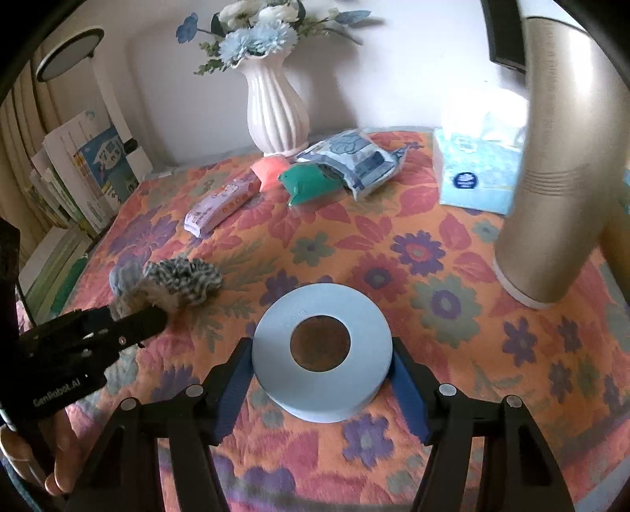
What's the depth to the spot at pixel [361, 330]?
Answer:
10.8 centimetres
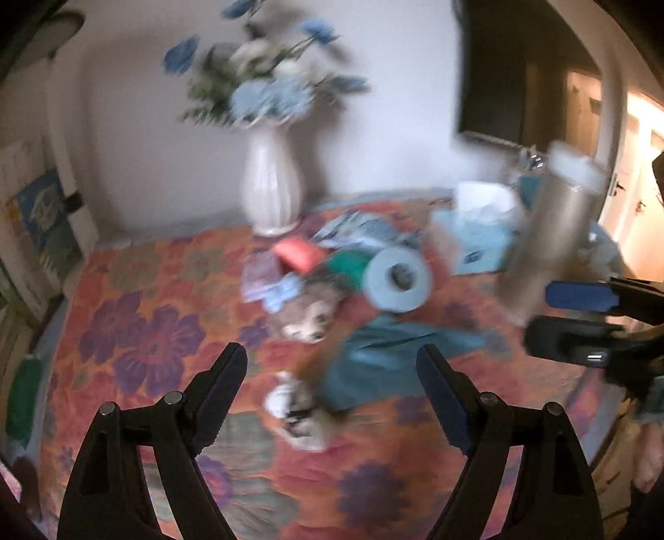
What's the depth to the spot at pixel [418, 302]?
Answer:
25.1 centimetres
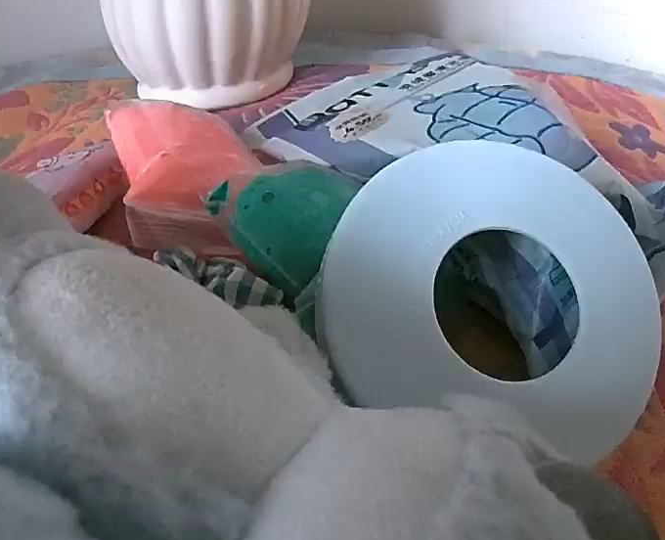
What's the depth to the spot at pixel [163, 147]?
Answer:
17.4 centimetres
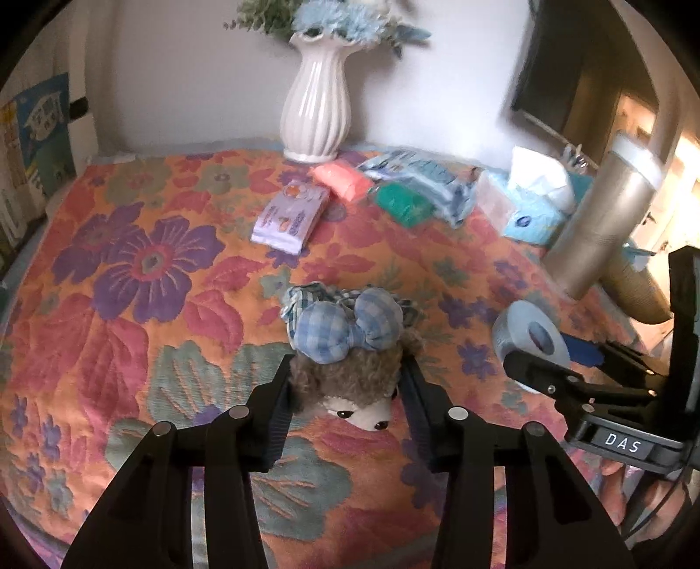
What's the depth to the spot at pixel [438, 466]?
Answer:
6.1 centimetres
